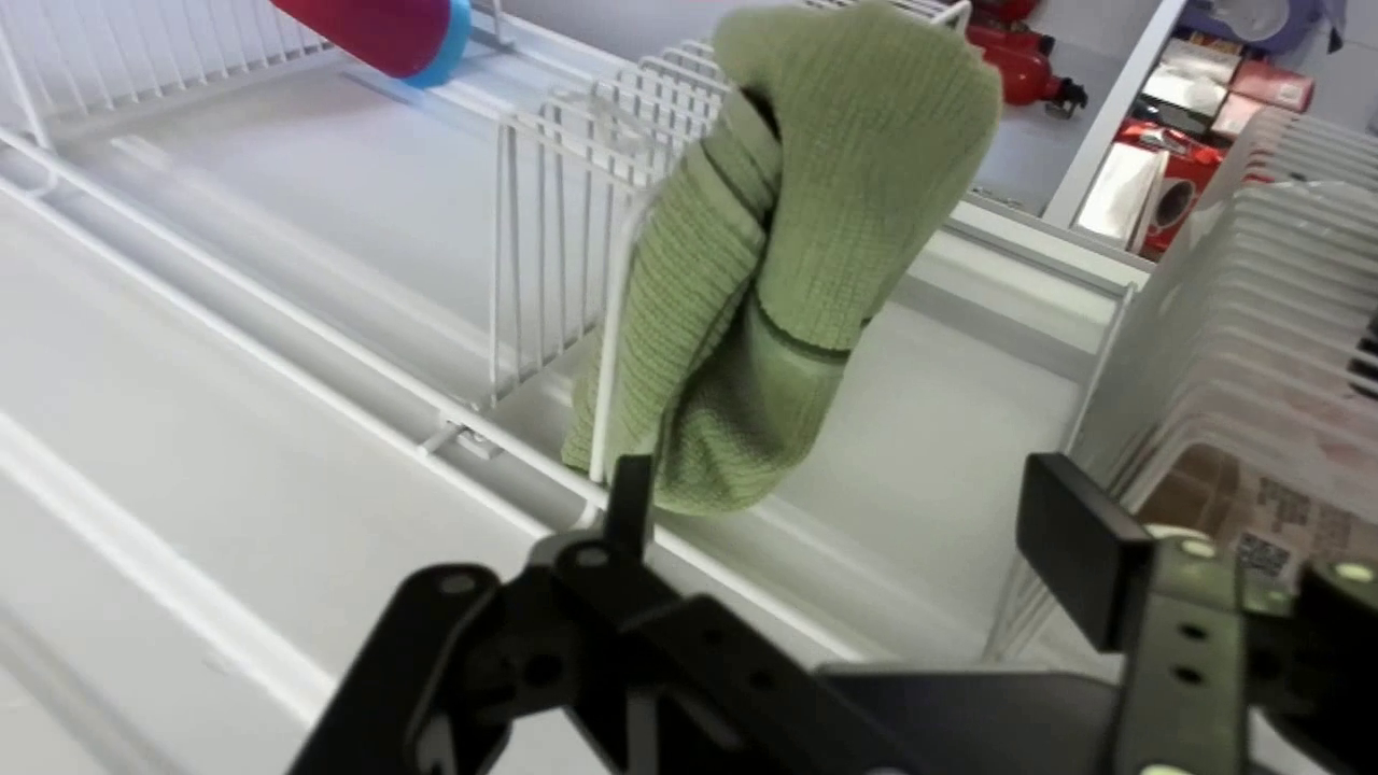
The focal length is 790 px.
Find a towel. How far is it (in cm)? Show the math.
Position in the image: (805, 200)
Opposite edges: (655, 203), (883, 302)
Size in pixels = sqrt((883 - 655)**2 + (302 - 203)**2) = 249 px
Physical size ~ 6.4 cm
Depth = focal length * physical size / size in pixels = 790 * 6.4 / 249 = 20.3 cm
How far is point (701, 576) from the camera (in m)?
0.27
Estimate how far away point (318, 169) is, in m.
0.42
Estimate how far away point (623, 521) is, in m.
0.13
